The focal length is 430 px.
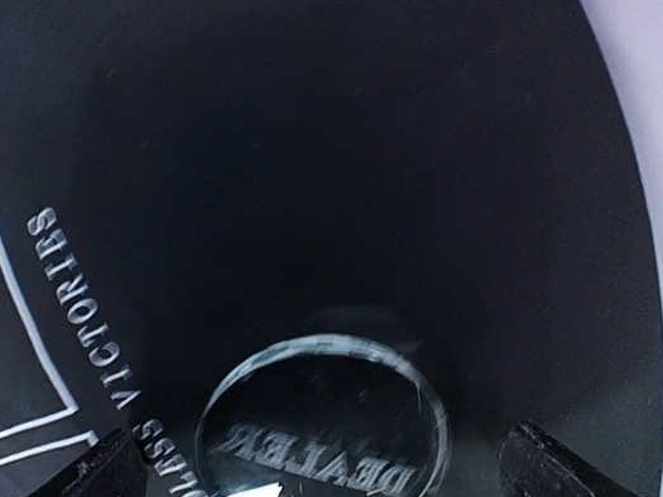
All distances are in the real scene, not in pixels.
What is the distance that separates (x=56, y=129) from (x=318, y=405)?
91 millimetres

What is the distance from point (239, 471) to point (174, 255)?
0.181 feet

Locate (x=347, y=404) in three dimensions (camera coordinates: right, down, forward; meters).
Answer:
(0.004, 0.037, 0.097)

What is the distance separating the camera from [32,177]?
0.281ft

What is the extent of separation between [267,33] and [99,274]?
0.222ft

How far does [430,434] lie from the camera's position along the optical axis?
0.325 feet

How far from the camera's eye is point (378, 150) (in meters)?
0.095

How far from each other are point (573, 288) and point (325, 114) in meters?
0.079

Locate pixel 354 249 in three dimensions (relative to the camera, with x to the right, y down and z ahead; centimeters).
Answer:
(0.5, 0.0, 9.6)

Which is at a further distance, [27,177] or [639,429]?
[639,429]

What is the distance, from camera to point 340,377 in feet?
0.316

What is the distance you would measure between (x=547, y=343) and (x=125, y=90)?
12.3cm

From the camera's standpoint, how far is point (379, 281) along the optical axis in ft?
0.320

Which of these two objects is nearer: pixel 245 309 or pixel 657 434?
pixel 245 309

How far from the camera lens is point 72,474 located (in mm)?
69

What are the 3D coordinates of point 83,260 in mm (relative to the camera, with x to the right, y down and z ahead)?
(-58, 3, 89)

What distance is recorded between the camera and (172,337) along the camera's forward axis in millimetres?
93

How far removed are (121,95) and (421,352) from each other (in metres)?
0.093

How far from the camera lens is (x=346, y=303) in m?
0.097

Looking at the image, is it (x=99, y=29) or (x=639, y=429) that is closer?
(x=99, y=29)

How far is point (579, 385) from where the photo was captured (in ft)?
0.351
